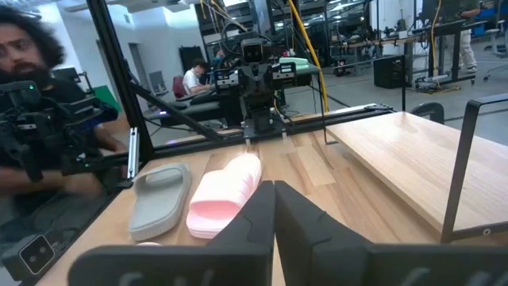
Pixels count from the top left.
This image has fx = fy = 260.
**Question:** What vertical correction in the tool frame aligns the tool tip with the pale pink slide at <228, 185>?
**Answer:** down by 15.5 centimeters

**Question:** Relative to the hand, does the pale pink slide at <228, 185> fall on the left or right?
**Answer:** left

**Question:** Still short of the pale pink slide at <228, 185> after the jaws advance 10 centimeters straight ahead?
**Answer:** yep

